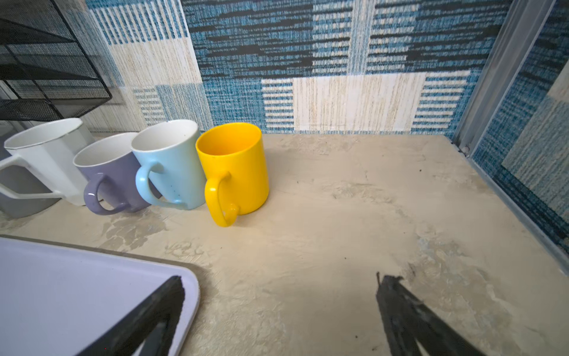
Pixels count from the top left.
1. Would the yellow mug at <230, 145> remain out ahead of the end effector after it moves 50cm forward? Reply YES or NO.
NO.
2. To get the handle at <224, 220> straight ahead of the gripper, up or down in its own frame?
Down.
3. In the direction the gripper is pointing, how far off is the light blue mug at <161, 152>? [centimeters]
15.5cm.
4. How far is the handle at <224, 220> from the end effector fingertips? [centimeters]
14.5cm.
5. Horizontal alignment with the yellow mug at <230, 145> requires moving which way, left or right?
Left.
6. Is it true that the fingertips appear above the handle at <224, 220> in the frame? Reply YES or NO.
NO.
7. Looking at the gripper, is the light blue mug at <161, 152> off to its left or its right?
Left.
